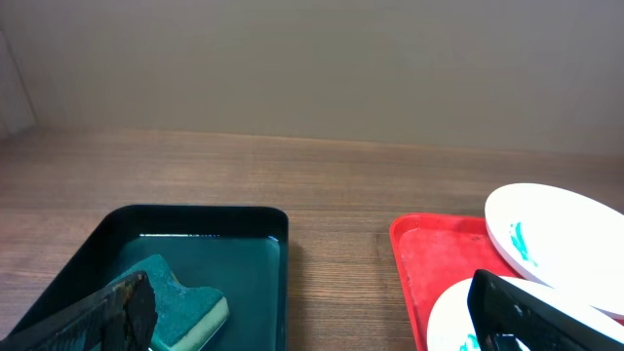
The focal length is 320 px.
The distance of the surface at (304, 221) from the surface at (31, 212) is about 13.1 inches.
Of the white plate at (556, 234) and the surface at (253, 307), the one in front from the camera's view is the surface at (253, 307).
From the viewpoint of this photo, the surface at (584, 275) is 13.0 inches away.
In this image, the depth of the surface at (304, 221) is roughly 15.5 inches.
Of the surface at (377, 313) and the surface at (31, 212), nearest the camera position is the surface at (377, 313).
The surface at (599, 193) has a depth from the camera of 19.5 inches.
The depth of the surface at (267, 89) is 22.1 inches.
